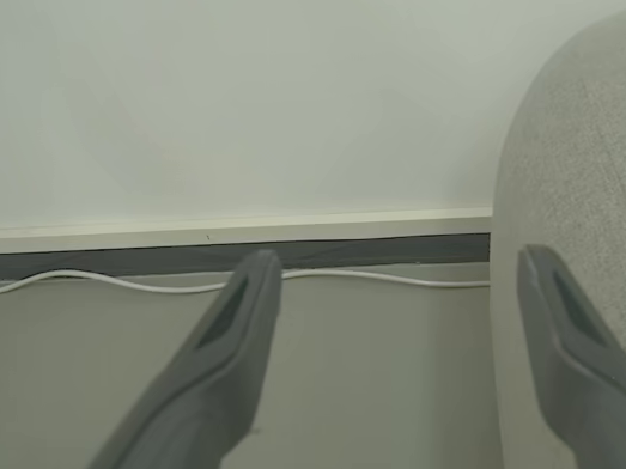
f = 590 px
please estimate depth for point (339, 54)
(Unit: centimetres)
Approximately 51 centimetres
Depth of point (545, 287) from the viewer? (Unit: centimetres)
Approximately 9 centimetres
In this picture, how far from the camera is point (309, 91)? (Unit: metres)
Approximately 0.54 metres
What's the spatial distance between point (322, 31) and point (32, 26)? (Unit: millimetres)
Approximately 253 millimetres
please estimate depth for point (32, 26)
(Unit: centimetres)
Approximately 54 centimetres
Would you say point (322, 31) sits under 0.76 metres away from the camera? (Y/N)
Y
